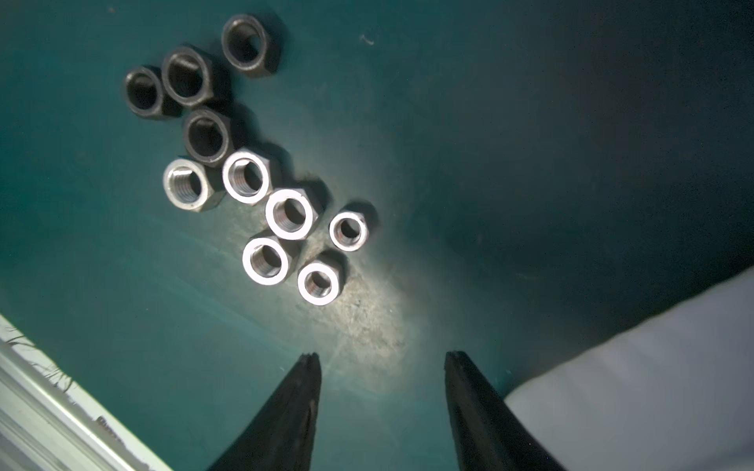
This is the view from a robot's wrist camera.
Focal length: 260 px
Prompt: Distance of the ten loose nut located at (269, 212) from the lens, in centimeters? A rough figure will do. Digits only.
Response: 13

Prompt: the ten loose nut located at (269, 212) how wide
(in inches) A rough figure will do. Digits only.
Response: 1

